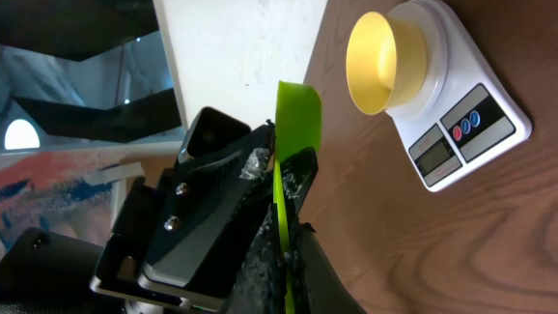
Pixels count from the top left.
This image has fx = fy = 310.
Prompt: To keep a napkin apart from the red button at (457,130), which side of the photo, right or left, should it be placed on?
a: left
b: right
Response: a

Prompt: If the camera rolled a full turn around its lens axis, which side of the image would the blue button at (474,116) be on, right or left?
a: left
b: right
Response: b

